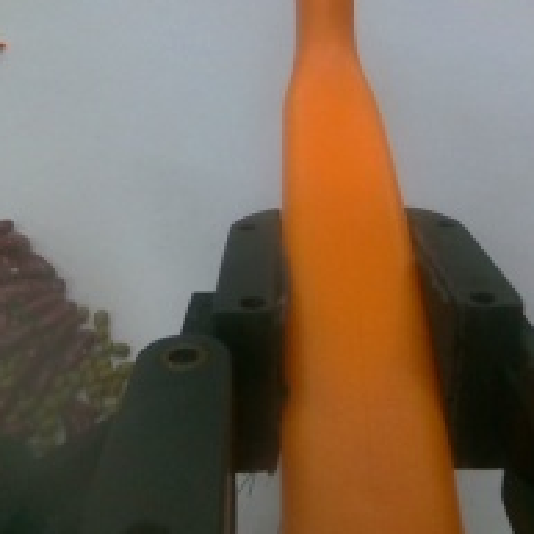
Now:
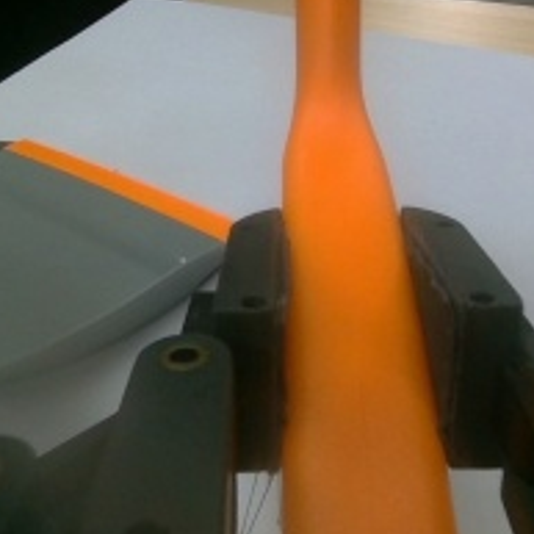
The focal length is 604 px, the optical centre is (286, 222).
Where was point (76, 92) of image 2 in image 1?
out of view
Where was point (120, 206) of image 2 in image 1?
out of view
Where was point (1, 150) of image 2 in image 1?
out of view
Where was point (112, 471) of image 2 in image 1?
on the gripper
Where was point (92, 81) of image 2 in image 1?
out of view
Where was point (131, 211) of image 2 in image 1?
out of view
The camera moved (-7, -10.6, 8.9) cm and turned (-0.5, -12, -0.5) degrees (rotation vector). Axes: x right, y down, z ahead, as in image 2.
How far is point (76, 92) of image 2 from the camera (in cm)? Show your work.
Same point in image 1: out of view, so can't triangulate
Depth ≈ 38.9 cm
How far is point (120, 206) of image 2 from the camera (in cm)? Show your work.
Same point in image 1: out of view, so can't triangulate
Depth ≈ 28.4 cm
